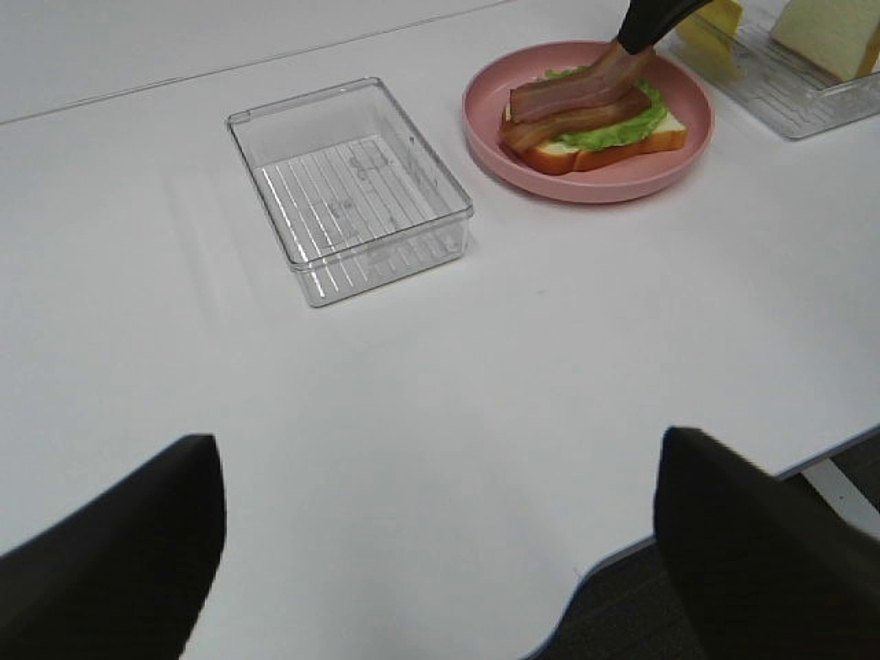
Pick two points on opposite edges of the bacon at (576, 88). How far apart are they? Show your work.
Physical span ≈ 12.4 cm
Edge pixels: (513, 119), (653, 51)
Apparent span = √((653 − 513)² + (119 − 51)²) = 156 px
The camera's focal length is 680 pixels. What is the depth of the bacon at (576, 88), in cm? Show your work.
Distance from the camera = focal length × physical span ÷ apparent span = 680 × 12.4 ÷ 156 = 54.1 cm
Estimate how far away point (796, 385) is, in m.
0.423
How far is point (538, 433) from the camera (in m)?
0.406
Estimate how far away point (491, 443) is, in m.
0.403
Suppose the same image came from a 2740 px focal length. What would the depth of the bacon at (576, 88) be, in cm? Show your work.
Distance from the camera = focal length × physical span ÷ apparent span = 2740 × 12.4 ÷ 156 = 217.8 cm
